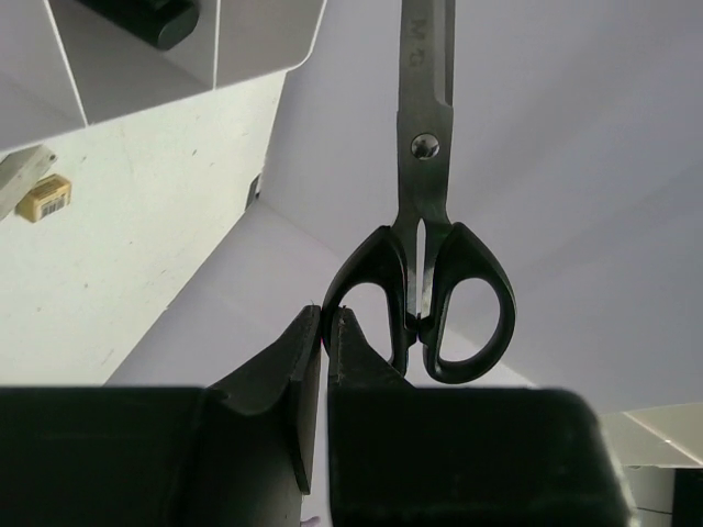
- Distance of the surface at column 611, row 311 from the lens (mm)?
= 729
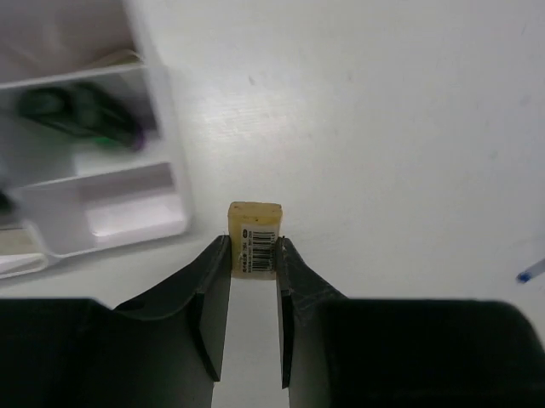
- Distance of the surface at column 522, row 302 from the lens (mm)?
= 339
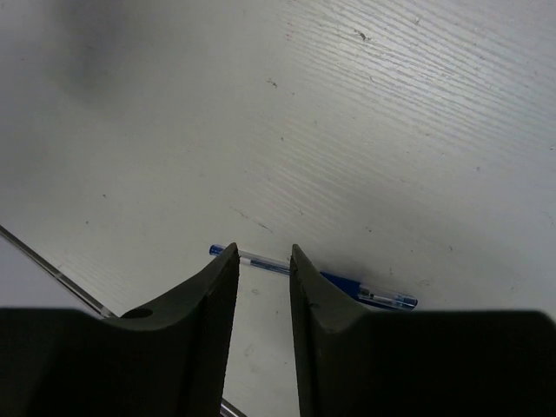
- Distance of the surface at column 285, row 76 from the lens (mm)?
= 222
